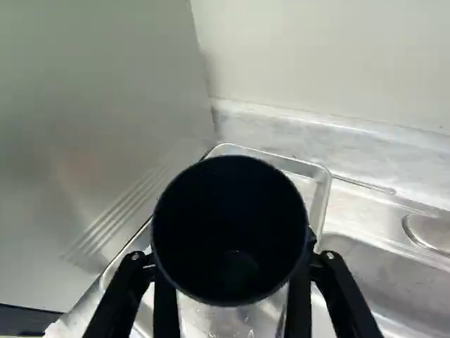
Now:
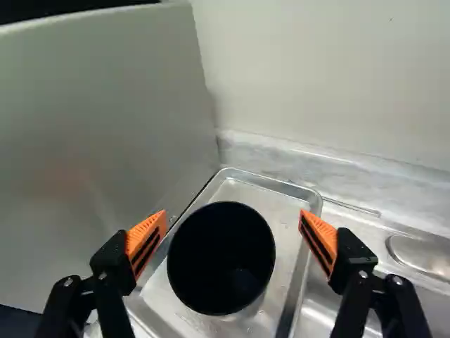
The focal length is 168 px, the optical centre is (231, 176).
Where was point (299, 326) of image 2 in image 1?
hidden
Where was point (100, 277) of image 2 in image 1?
on the gripper
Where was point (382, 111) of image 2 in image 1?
[406, 67]
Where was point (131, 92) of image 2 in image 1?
[95, 27]
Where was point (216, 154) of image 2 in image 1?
[212, 129]
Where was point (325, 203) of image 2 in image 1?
[333, 180]
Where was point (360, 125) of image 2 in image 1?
[379, 86]
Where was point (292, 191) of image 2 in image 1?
[297, 167]
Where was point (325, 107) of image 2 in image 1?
[339, 64]
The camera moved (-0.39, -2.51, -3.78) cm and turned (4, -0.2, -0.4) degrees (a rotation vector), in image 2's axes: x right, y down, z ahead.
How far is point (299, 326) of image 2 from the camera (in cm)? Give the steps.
Same point in image 1: hidden, so can't triangulate
Estimated depth ≈ 22.0 cm
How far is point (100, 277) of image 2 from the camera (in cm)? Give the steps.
Same point in image 1: it moves with the camera, so can't triangulate
Estimated depth ≈ 10.1 cm
